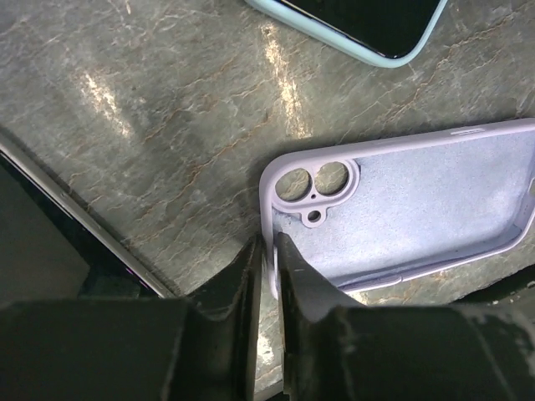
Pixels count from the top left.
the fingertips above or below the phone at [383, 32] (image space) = below
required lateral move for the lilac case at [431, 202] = right
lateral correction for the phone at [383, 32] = right
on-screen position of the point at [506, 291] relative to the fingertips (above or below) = below
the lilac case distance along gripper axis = 24mm
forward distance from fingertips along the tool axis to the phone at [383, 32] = 36mm
